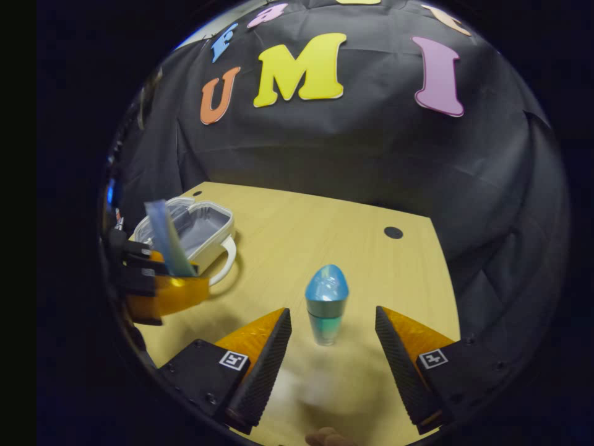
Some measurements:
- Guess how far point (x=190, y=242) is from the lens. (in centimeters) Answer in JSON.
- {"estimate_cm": 48.7}
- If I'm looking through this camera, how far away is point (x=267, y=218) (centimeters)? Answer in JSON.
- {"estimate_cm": 60.0}
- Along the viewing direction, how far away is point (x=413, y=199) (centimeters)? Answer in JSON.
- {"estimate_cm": 59.0}
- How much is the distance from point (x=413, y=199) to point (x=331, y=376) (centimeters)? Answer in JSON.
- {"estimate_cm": 61.8}
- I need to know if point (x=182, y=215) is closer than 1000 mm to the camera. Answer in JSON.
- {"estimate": true}
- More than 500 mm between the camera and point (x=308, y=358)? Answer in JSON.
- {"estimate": false}
